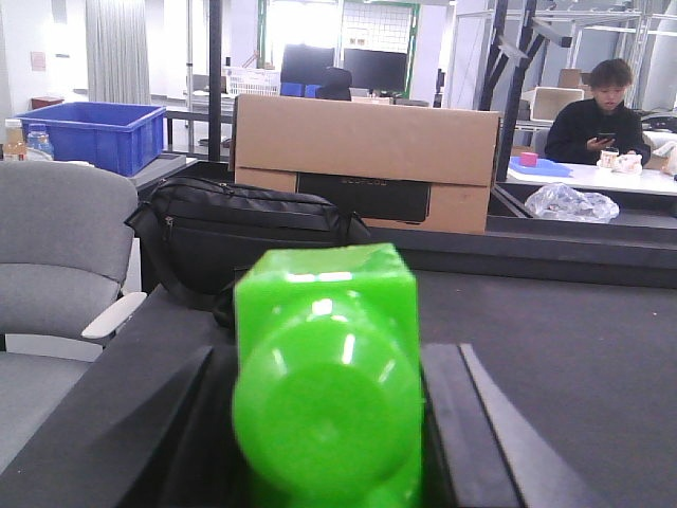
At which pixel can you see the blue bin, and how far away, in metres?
[90, 133], 1.426 metres

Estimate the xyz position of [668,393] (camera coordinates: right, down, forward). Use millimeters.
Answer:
(400, 190, 614)

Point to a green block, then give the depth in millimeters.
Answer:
(327, 316), 81 millimeters

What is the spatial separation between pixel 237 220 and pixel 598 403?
0.51m

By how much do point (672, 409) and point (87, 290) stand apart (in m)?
1.07

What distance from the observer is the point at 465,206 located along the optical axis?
3.037 ft

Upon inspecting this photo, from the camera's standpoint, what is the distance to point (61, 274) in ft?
3.86

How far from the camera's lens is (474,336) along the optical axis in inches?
28.26

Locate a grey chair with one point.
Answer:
(54, 243)

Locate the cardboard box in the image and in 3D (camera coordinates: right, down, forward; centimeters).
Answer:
(366,155), at (7.1, -12.9, 89.9)

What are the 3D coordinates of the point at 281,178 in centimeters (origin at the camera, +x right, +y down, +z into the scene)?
(-7.5, -9.0, 91.0)

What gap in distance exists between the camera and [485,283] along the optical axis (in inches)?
35.52

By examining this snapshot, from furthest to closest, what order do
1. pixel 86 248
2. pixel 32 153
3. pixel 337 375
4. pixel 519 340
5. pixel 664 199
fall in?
1. pixel 664 199
2. pixel 32 153
3. pixel 86 248
4. pixel 519 340
5. pixel 337 375

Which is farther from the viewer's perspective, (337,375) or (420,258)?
(420,258)

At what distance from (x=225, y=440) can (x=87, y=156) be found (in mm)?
1514

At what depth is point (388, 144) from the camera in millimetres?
895

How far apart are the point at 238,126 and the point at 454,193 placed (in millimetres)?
393

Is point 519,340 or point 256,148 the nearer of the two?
point 519,340

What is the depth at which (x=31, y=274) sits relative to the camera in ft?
3.88

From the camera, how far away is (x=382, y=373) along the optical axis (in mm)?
77

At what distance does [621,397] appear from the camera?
600 millimetres
